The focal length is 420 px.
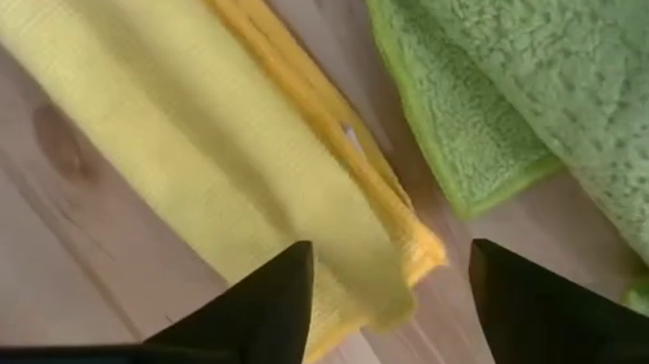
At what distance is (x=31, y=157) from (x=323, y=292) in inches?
4.86

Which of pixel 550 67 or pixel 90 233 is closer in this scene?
pixel 550 67

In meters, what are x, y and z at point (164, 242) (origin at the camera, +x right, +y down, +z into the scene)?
(-0.061, 0.023, 0.165)

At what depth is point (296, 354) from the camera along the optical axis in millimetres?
87

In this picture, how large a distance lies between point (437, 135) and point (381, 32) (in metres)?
0.032

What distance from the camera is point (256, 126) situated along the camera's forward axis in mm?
133

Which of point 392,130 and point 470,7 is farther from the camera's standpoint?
point 392,130

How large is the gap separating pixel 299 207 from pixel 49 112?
0.101 metres

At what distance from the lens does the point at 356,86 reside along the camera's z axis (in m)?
0.132

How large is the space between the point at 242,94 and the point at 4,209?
0.120 m

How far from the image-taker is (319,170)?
133 millimetres

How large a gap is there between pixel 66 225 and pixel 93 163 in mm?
32

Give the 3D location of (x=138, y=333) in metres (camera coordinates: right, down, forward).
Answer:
(-0.079, 0.065, 0.182)

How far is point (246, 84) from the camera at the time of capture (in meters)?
0.131

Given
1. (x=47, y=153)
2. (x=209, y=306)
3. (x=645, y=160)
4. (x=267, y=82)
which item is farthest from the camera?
(x=47, y=153)

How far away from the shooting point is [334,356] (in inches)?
6.47

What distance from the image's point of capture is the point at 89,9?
13.5 cm

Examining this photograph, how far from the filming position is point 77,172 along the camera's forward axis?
0.164 metres

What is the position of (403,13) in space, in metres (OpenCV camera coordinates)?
(0.022, -0.047, 0.114)

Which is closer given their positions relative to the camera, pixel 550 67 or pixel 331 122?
pixel 550 67

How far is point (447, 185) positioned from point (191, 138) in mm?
84

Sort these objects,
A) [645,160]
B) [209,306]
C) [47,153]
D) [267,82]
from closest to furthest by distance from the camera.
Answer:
[209,306]
[645,160]
[267,82]
[47,153]

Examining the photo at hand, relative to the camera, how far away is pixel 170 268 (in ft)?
0.551
